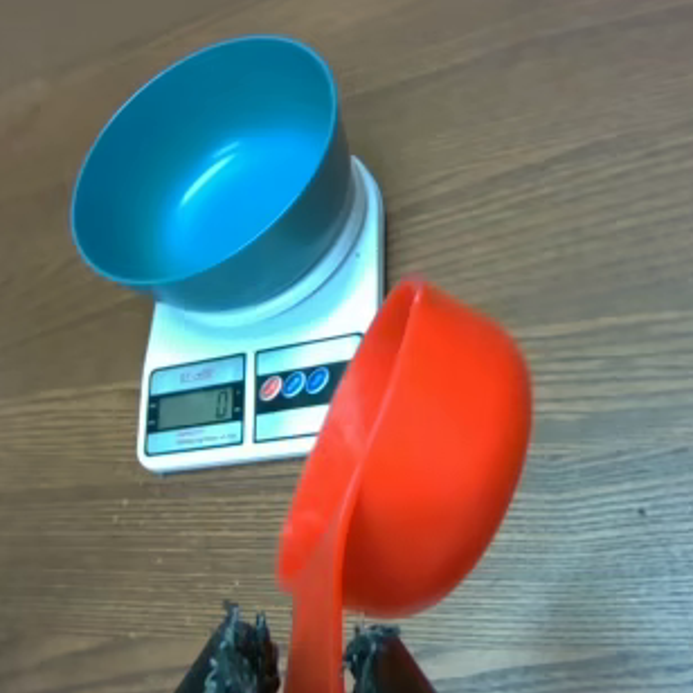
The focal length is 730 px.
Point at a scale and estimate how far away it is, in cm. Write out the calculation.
Position in the image: (246, 365)
Endpoints: (138, 447), (384, 265)
Span in pixels = sqrt((384 - 138)**2 + (447 - 265)**2) = 306 px
True span ~ 18.0 cm
Depth = focal length * true span / span in pixels = 730 * 18.0 / 306 = 42.9 cm
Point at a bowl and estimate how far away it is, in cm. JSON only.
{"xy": [210, 208], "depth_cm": 46.5}
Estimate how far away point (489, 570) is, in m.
0.341
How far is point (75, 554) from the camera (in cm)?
44.3
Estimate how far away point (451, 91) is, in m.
0.485
